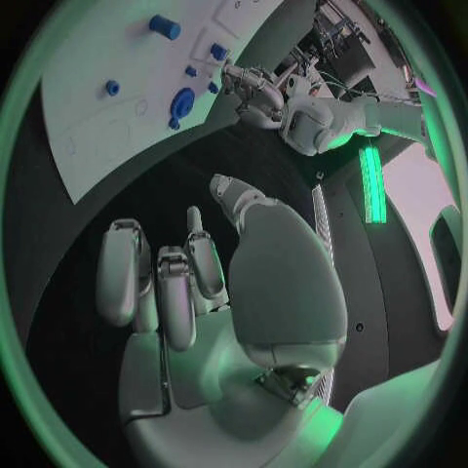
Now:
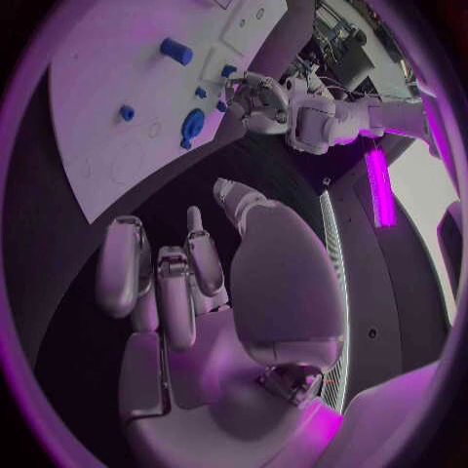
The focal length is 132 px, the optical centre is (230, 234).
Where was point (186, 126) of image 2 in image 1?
[175, 105]
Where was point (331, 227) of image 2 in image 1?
[322, 221]
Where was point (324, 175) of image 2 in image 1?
[317, 170]
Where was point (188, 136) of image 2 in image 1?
[177, 117]
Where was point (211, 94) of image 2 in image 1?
[202, 73]
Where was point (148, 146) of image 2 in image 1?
[135, 124]
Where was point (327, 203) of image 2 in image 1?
[319, 197]
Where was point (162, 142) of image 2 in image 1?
[149, 121]
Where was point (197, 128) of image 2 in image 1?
[187, 108]
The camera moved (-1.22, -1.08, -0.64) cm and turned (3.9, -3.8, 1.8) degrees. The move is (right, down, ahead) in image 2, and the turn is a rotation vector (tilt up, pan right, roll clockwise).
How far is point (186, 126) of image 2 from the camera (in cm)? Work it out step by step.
Same point in image 1: (175, 105)
Lens distortion: too large to triangulate
Depth ~ 23.1 cm
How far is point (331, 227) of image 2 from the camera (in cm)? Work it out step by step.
Same point in image 1: (322, 221)
Lens distortion: too large to triangulate
Depth ~ 173.3 cm
